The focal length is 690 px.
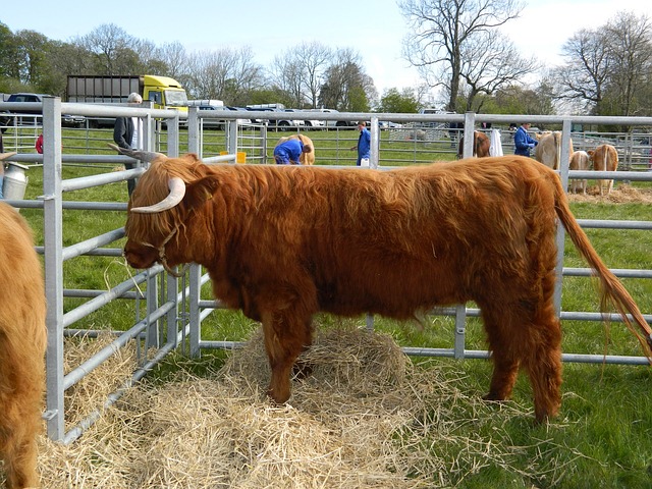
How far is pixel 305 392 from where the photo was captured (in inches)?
164

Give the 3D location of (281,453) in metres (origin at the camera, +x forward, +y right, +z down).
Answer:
(3.33, -0.21, 1.01)

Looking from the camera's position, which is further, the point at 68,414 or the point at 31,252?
the point at 68,414

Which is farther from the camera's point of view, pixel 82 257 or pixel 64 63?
pixel 64 63

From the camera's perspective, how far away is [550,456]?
361 centimetres

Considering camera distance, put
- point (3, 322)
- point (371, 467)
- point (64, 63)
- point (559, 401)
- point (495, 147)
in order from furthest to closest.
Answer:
1. point (64, 63)
2. point (495, 147)
3. point (559, 401)
4. point (371, 467)
5. point (3, 322)

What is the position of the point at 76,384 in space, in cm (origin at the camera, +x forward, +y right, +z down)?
(387, -139, 78)

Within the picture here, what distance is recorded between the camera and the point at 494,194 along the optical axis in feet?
12.4

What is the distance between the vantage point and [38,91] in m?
50.7

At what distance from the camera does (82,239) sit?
8312 mm

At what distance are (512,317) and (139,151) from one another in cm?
243

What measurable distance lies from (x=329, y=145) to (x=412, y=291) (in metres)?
23.7

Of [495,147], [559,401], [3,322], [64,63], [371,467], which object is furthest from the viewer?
[64,63]

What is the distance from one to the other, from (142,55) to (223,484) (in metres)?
61.1

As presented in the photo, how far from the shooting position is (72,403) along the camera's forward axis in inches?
147

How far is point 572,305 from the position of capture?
21.0 ft

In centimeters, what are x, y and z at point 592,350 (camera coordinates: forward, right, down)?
(519, 199, 80)

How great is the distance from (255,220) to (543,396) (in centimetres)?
191

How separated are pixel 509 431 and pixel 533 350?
0.47 m

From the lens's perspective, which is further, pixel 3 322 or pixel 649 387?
pixel 649 387

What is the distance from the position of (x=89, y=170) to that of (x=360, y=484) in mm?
15303

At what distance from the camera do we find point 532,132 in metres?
20.8

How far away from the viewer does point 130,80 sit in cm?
3488
